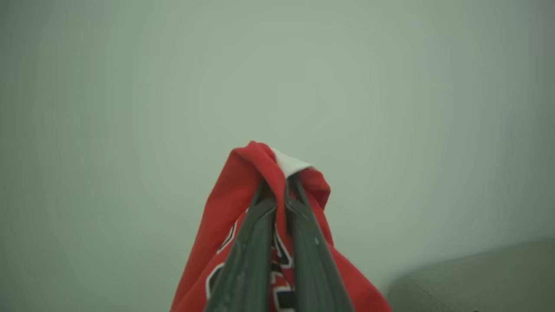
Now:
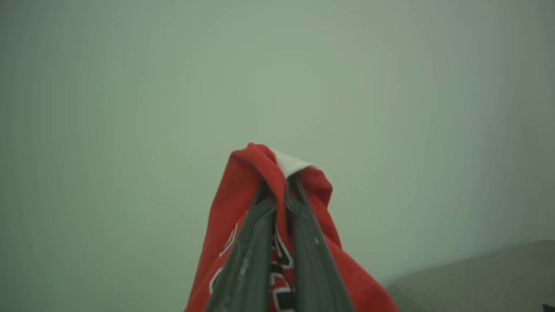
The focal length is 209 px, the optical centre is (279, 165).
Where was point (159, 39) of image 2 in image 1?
[175, 20]
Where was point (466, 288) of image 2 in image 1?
[484, 281]
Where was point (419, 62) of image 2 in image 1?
[445, 44]
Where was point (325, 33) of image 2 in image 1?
[345, 13]
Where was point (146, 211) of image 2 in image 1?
[164, 195]
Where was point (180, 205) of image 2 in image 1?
[196, 189]
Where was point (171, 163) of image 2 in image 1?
[188, 148]
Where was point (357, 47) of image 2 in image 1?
[379, 28]
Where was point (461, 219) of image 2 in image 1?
[481, 210]
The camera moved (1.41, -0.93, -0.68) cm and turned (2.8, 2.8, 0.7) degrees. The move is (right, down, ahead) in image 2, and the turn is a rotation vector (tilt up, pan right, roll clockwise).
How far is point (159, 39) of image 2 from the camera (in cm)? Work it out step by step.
In image 1: (175, 20)
Lens distortion: small
With the camera's turn undone = (175, 20) rotated by (-2.8, -2.8, -0.7) degrees = (164, 33)
Disparity in y = 33 - 39 = -6 px, too small to triangulate
Depth by eye: about 45.2 cm
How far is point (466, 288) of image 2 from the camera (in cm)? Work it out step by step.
In image 1: (484, 281)
Lens distortion: too large to triangulate
Depth by eye: about 54.9 cm
